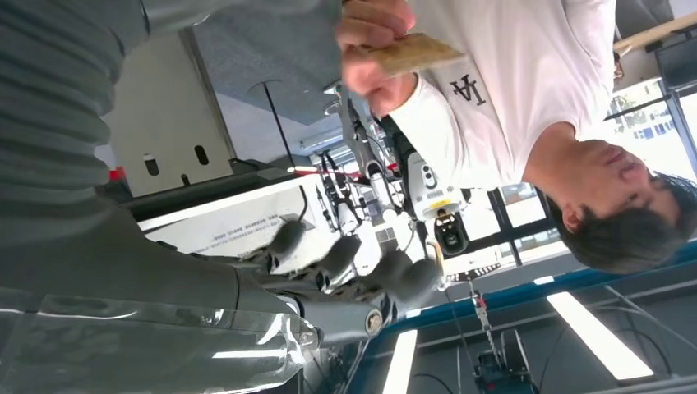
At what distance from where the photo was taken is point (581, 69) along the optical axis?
0.565 m

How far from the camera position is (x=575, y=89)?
1.870 ft

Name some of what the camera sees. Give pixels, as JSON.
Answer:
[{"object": "tan card", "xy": [415, 51]}]

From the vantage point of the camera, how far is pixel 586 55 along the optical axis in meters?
0.561

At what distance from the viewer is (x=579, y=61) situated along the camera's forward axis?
56.2cm
